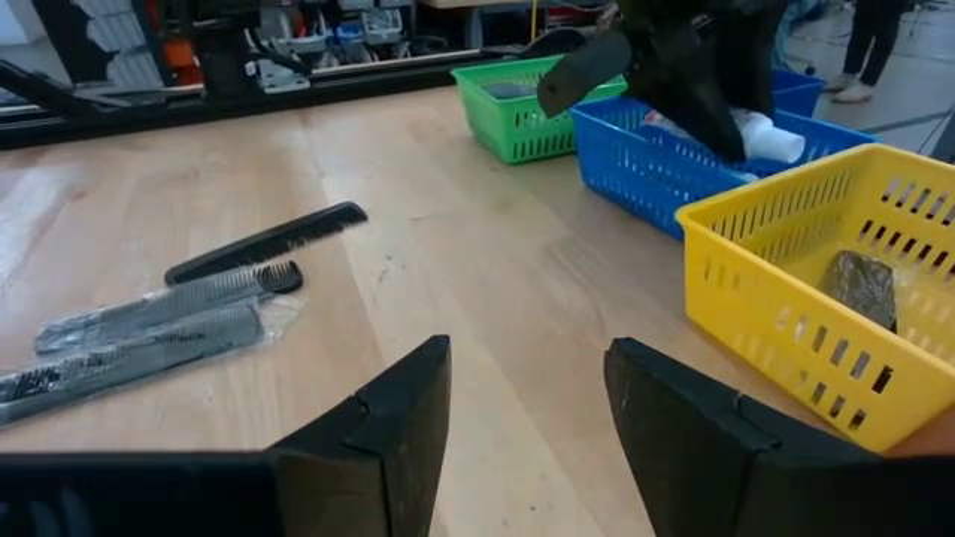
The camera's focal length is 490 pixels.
If this image were displayed normally, would the bare black comb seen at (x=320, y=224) show up on the left or right half? -> left
If this photo were flipped top-to-bottom, on which side of centre would the yellow slotted plastic bin seen at (x=863, y=202) be: left or right? -> right
Suppose the bare black comb gets bumped rightward in the photo. Does that move it toward the centre? -> yes
